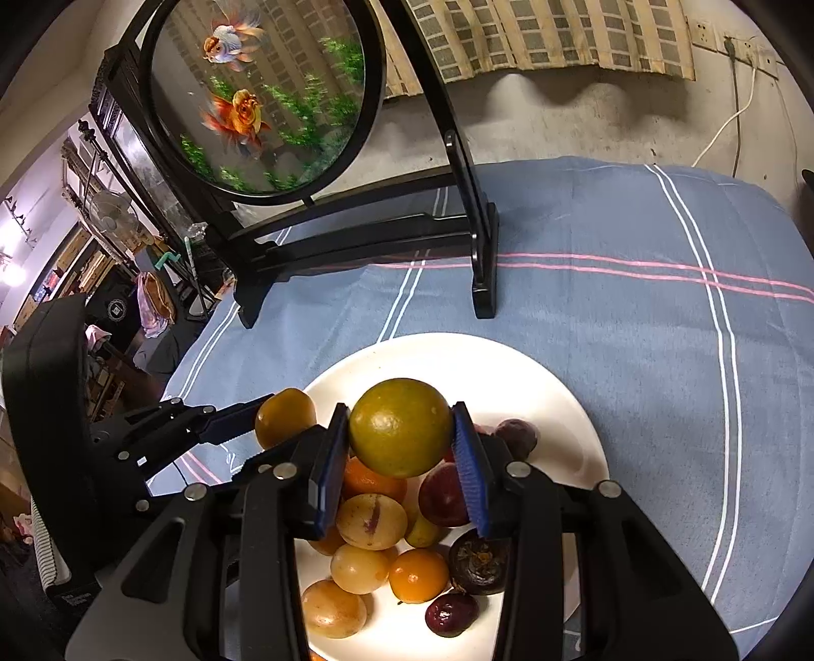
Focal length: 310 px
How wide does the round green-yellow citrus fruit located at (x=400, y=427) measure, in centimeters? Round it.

4 cm

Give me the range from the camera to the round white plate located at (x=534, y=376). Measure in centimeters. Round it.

19 cm

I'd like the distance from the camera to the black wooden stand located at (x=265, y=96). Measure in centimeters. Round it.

20 cm

